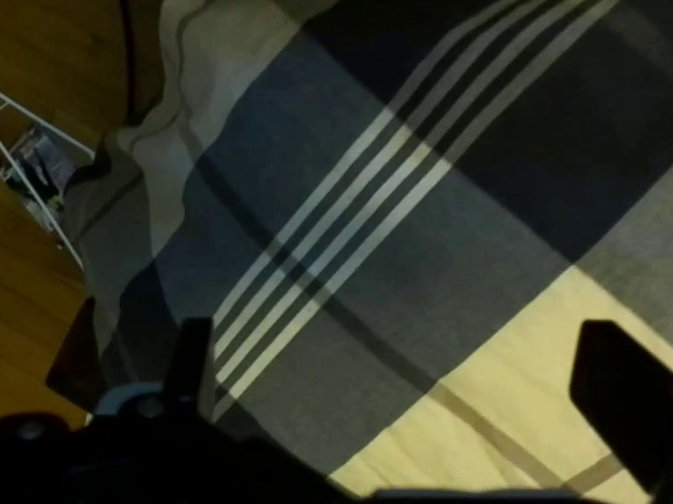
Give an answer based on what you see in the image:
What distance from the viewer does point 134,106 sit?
3.384 feet

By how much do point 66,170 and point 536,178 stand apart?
93.8cm

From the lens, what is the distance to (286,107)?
30.2cm

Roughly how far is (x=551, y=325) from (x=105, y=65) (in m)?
0.918

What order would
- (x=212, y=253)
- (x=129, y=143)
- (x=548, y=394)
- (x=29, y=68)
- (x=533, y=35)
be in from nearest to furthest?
(x=533, y=35)
(x=548, y=394)
(x=212, y=253)
(x=129, y=143)
(x=29, y=68)

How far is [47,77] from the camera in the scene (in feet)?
3.393

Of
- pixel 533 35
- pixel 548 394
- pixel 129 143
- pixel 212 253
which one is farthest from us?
pixel 129 143

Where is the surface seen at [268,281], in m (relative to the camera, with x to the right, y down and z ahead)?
(-0.033, 0.014, 0.318)

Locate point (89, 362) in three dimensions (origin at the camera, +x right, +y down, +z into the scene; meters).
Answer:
(-0.206, 0.092, 0.536)

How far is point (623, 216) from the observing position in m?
0.274

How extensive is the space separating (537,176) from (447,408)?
0.355ft

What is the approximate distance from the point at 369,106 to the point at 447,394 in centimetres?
13.1

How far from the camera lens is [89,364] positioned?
1.759 feet

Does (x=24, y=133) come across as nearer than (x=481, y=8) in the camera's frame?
No

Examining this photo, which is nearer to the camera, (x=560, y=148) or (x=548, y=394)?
(x=560, y=148)

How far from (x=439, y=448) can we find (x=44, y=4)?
97.6cm

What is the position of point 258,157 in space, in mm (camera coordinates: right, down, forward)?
(-37, -44, 310)

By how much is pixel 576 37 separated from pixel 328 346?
162mm

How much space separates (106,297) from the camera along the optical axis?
0.427 meters

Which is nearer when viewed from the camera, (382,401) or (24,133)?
(382,401)

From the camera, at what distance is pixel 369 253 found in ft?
0.973

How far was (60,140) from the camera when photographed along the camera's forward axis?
1.051m

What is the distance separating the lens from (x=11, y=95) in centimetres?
104.8
